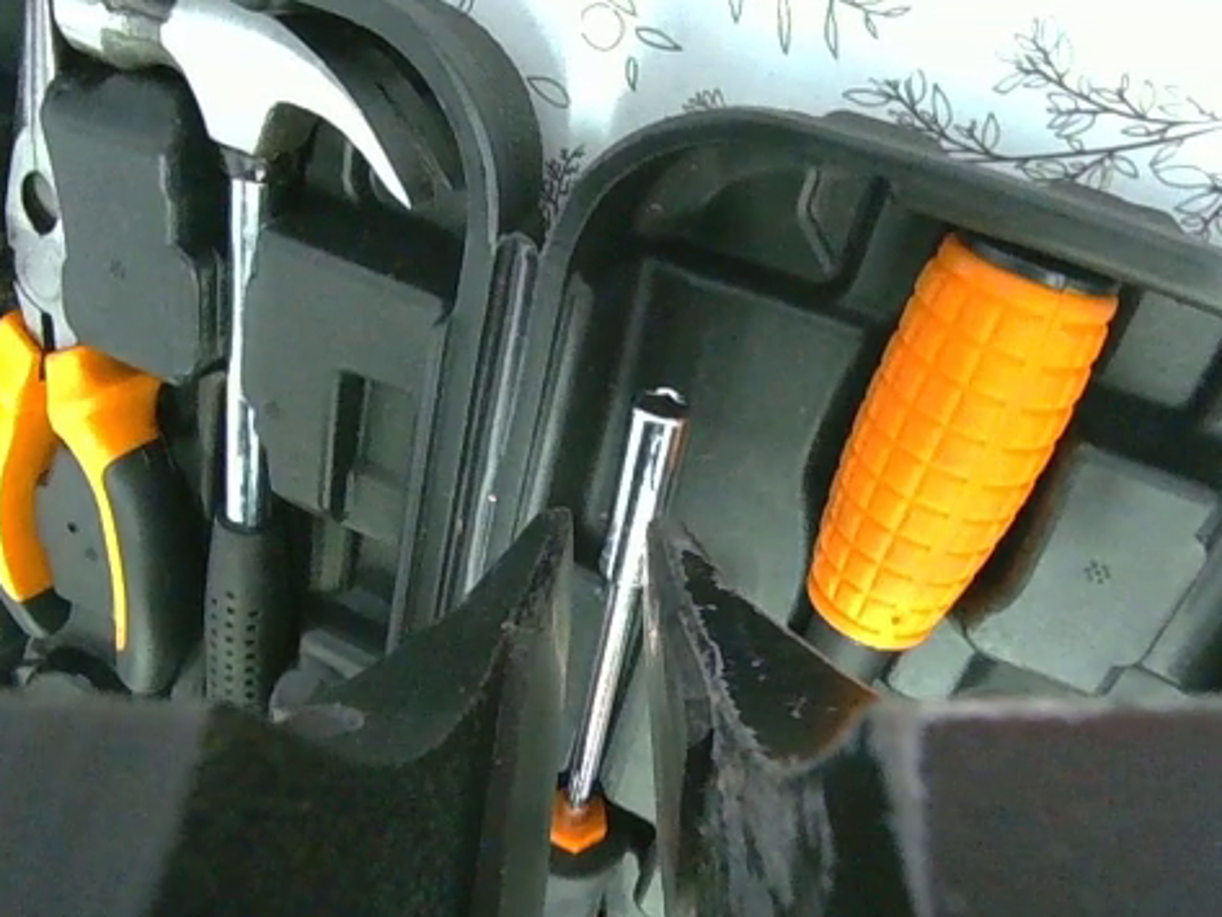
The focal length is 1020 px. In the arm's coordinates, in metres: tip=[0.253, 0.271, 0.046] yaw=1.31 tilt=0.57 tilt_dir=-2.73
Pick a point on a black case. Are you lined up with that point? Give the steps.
Black case: pixel (1218, 533)
Spot straight below the gripper: (633, 499)
Error right in the picture ≈ 0.081 m
Error up in the picture ≈ 0.006 m (measured in the arm's xy plane; from this camera angle, the point appears below the landing spot)
Picture right, in the arm's axes = (cos(yaw), sin(yaw)) = (cos(1.31), sin(1.31)) = (0.258, 0.966)
Picture up, in the arm's axes = (-sin(yaw), cos(yaw)) = (-0.966, 0.258)
Move = error right × picture right + error up × picture up = 0.081 × (0.258, 0.966) + 0.006 × (-0.966, 0.258) = (0.015, 0.080) m
New position = tip + move = (0.253, 0.271) + (0.015, 0.080) = (0.268, 0.351) m
Length of the move = √(0.015² + 0.080²) = 0.081 m
Lined up (within 0.02 m)? 0.081 ≥ 0.02, so no
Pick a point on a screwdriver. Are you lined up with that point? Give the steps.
Screwdriver: pixel (983, 373)
Spot straight below the gripper: (633, 499)
Error right in the picture ≈ 0.048 m
Error up in the picture ≈ 0.029 m
Picture right, in the arm's axes = (cos(yaw), sin(yaw)) = (cos(1.31), sin(1.31)) = (0.258, 0.966)
Picture up, in the arm's axes = (-sin(yaw), cos(yaw)) = (-0.966, 0.258)
Move = error right × picture right + error up × picture up = 0.048 × (0.258, 0.966) + 0.029 × (-0.966, 0.258) = (-0.016, 0.054) m
New position = tip + move = (0.253, 0.271) + (-0.016, 0.054) = (0.237, 0.325) m
Length of the move = √((-0.016)² + 0.054²) = 0.056 m
Lined up (within 0.02 m)? 0.056 ≥ 0.02, so no
